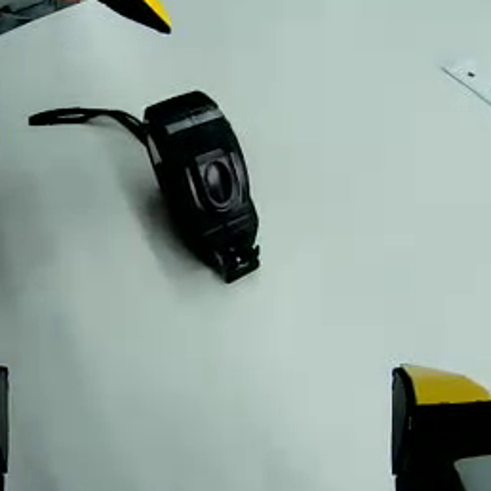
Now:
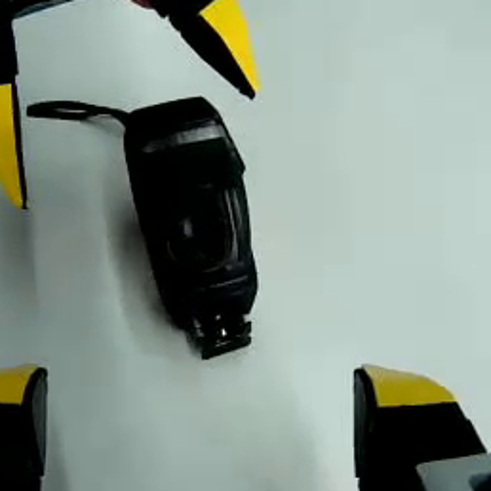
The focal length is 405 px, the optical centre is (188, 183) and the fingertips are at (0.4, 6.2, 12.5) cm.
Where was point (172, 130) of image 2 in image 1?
[182, 116]
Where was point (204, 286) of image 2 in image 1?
[220, 225]
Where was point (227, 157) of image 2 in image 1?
[226, 130]
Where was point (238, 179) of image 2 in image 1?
[236, 145]
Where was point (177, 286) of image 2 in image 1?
[201, 229]
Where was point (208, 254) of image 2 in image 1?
[221, 201]
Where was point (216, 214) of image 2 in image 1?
[225, 170]
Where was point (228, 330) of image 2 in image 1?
[241, 256]
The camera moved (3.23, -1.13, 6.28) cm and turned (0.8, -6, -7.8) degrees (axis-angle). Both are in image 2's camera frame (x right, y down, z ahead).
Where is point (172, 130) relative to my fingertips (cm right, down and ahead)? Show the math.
In image 1: (182, 116)
Lens distortion: small
Corrected for the turn = (182, 116) rotated by (-0.8, 6, 7.8) degrees = (233, 124)
Parallax in x = 233 - 172 = 61 px
Pixels from centre = 233 - 188 = 45 px
Depth = (focal length * move right - pixels from centre * move ahead) / parallax = (405 * 3.23 - 45 * 6.28) / 61 = (1308.15 - 282.6) / 61 = 1025.55 / 61 = 16.8 cm
Right of the camera = (x - centre x) * depth / focal length = (172 - 188) * 16.8 / 405 = -0.7 cm
Down from the camera = (y - centre y) * depth / focal length = (130 - 183) * 16.8 / 405 = -2.2 cm
Offset = (right, down, depth) - fingertips = (-0.7, -2.2, 16.8) - (0.4, 6.2, 12.5) = (-1.1, -8.4, 4.3) cm
Between the fingers? no
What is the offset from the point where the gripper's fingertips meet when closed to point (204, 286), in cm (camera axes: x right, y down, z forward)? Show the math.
In image 1: (220, 225)
Lens distortion: small
Corrected for the turn = (220, 225) rotated by (-0.8, 6, 7.8) degrees = (257, 238)
Parallax in x = 257 - 204 = 53 px
Pixels from centre = 257 - 188 = 69 px
Depth = (focal length * move right - pixels from centre * move ahead) / parallax = (405 * 3.23 - 69 * 6.28) / 53 = (1308.15 - 433.32) / 53 = 874.83 / 53 = 16.5 cm
Right of the camera = (x - centre x) * depth / focal length = (204 - 188) * 16.5 / 405 = 0.7 cm
Down from the camera = (y - centre y) * depth / focal length = (286 - 183) * 16.5 / 405 = 4.2 cm
Offset = (right, down, depth) - fingertips = (0.7, 4.2, 16.5) - (0.4, 6.2, 12.5) = (0.3, -2.0, 4.0) cm
Between the fingers? no
